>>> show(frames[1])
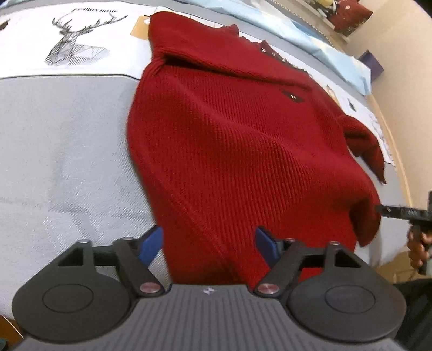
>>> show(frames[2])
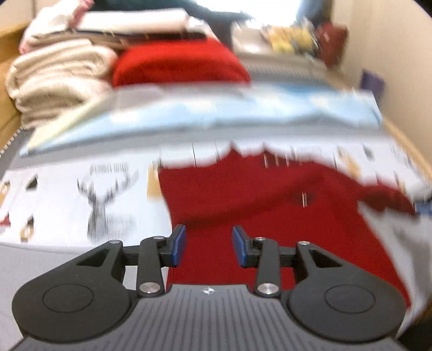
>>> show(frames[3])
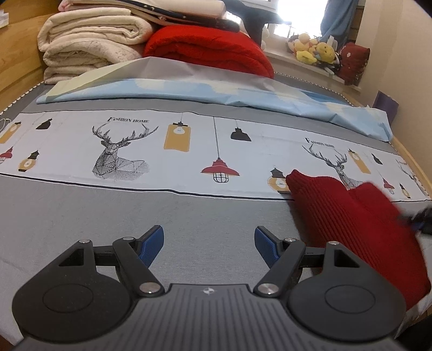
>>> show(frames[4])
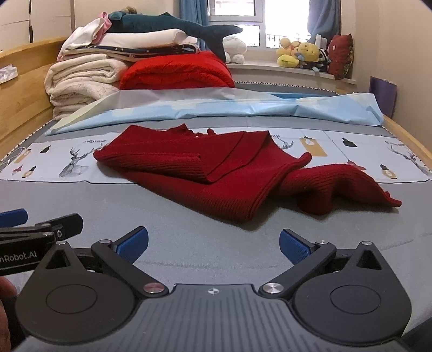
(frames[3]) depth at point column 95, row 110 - 55.3 centimeters
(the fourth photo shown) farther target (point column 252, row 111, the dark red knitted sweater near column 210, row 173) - point column 252, row 111
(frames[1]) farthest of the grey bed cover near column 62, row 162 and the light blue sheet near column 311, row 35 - the light blue sheet
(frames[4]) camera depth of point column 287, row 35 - 169.6 centimeters
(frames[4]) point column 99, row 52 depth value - 83.1 centimeters
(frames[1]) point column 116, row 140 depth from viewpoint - 21.8 centimeters
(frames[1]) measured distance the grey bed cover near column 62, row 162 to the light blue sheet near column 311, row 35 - 117.2 centimeters
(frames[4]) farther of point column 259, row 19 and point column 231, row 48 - point column 259, row 19
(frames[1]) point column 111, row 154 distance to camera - 21.1 centimeters
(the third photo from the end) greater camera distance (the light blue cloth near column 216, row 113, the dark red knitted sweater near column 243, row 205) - the light blue cloth
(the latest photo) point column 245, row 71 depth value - 127.5 centimeters
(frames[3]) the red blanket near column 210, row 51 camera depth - 68.9 centimeters
